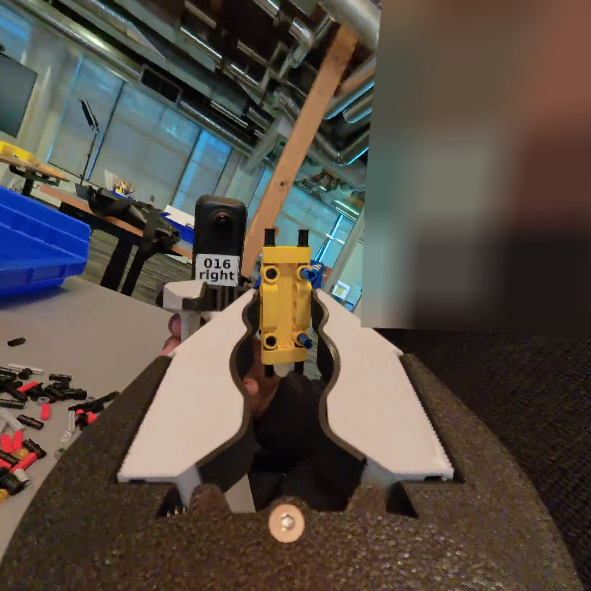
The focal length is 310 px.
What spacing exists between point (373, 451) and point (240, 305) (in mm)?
73

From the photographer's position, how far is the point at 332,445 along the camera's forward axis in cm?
6.8

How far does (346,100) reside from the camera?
2.929 metres

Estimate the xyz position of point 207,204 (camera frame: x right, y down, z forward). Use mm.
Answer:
(-75, -75, 273)

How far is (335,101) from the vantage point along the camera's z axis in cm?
307.0

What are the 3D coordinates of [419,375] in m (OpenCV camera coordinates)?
(0.035, 0.023, 0.087)

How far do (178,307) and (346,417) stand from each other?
4.13 inches

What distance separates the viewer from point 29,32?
513.8 centimetres

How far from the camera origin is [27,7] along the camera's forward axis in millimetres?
4877

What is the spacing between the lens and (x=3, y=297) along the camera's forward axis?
35.8 centimetres

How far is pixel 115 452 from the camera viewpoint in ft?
0.207

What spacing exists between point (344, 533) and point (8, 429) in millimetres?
249

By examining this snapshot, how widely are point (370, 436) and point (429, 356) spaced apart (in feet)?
0.756

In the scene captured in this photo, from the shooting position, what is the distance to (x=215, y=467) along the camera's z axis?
0.063m

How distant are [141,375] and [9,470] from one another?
161 millimetres

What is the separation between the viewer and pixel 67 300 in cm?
43.7

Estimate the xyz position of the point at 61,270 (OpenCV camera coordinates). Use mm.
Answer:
(-321, -31, 426)
